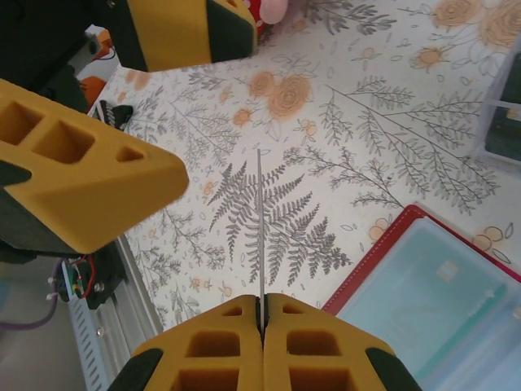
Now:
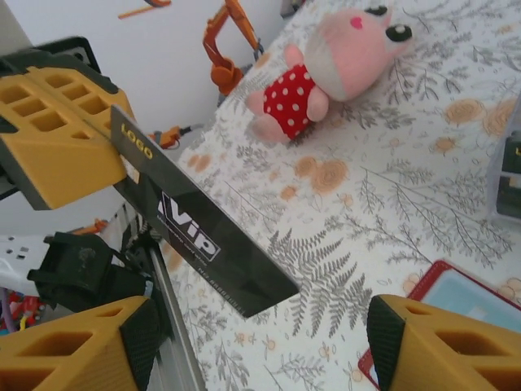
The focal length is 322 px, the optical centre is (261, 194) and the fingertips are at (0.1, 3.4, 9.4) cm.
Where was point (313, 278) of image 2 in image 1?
[271, 220]
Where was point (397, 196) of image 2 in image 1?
[368, 124]
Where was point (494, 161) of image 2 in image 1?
[494, 88]
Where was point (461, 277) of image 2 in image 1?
[434, 226]
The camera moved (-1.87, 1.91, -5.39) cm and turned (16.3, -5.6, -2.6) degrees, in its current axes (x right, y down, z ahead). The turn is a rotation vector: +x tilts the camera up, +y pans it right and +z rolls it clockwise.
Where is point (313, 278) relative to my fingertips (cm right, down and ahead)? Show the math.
Same point in image 1: (271, 220)
Lens distortion: small
Corrected for the turn = (271, 220) rotated by (-16.3, 5.6, 2.6) degrees = (301, 319)
Disparity in y = 319 - 278 = 41 px
Pixels from centre = 319 - 194 = 125 px
Depth = (focal length × move down - pixels from centre × move ahead) / disparity = (322 × 1.91 - 125 × (-5.39)) / 41 = (615.02 - (-673.75)) / 41 = 1288.77 / 41 = 31.4 cm
Right of the camera = (x - centre x) × depth / focal length = (313 - 261) × 31.4 / 322 = 5.1 cm
Down from the camera = (y - centre y) × depth / focal length = (278 - 194) × 31.4 / 322 = 8.2 cm
From the fingertips = (right, down, depth) - fingertips = (5.1, 8.2, 31.4) - (0.1, 3.4, 9.4) = (5.0, 4.8, 22.0) cm
If I closed now, would that point be between the fingertips? no
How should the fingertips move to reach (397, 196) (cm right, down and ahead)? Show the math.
Same point in image 1: (368, 124)
Lens distortion: small
Corrected for the turn = (368, 124) rotated by (-16.3, 5.6, 2.6) degrees = (403, 222)
Disparity in y = 222 - 196 = 26 px
Pixels from centre = 222 - 194 = 28 px
Depth = (focal length × move down - pixels from centre × move ahead) / disparity = (322 × 1.91 - 28 × (-5.39)) / 26 = (615.02 - (-150.92)) / 26 = 765.94 / 26 = 29.5 cm
Right of the camera = (x - centre x) × depth / focal length = (397 - 261) × 29.5 / 322 = 12.5 cm
Down from the camera = (y - centre y) × depth / focal length = (196 - 194) × 29.5 / 322 = 0.2 cm
From the fingertips = (right, down, depth) - fingertips = (12.5, 0.2, 29.5) - (0.1, 3.4, 9.4) = (12.4, -3.2, 20.1) cm
If I closed now, would that point be between the fingertips? no
